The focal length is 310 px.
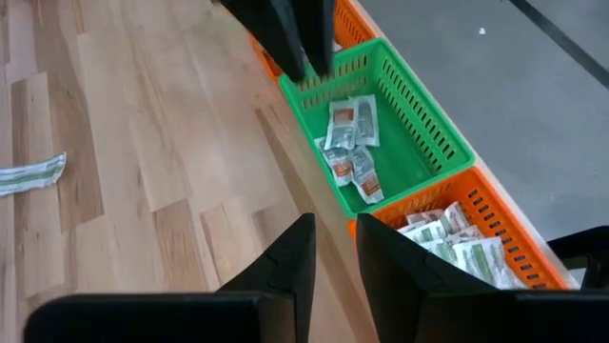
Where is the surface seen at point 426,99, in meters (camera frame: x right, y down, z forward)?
(0.100, -0.062, 0.266)

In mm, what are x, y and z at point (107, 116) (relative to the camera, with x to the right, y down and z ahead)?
(-236, -63, 355)

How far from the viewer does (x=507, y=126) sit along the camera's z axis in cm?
125.4

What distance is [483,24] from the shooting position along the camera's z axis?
58.84 inches

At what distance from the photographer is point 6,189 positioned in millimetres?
322

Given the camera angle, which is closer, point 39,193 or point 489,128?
point 39,193

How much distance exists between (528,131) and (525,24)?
24.29 inches

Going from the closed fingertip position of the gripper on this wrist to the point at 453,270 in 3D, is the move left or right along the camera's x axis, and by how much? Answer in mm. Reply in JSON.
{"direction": "right", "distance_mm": 20}

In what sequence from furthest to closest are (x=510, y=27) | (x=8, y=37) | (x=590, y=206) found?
(x=510, y=27), (x=590, y=206), (x=8, y=37)

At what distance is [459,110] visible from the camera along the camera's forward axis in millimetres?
1299

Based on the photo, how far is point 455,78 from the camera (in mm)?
1368

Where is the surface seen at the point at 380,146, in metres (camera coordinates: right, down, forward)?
(0.070, -0.025, 0.308)

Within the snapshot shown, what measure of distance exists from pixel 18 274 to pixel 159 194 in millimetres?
142

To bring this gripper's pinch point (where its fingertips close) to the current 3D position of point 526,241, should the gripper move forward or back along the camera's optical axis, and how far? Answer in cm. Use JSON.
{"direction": "forward", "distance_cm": 10.6}

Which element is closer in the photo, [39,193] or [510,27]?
[39,193]

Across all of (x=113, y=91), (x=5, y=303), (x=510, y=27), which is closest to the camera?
(x=5, y=303)

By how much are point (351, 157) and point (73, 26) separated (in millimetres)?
431

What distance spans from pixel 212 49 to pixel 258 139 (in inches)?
5.91

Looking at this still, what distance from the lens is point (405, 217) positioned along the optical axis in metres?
0.263

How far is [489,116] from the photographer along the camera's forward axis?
1.278m

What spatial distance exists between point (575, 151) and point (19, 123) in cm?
160.1

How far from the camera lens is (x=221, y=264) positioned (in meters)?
0.277

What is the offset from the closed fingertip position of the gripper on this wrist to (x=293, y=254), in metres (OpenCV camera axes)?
(-0.015, 0.001, -0.036)

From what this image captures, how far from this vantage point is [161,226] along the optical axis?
0.968ft

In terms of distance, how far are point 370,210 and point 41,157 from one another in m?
0.361

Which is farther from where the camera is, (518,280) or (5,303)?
(5,303)

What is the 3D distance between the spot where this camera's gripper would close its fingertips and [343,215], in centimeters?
18.1
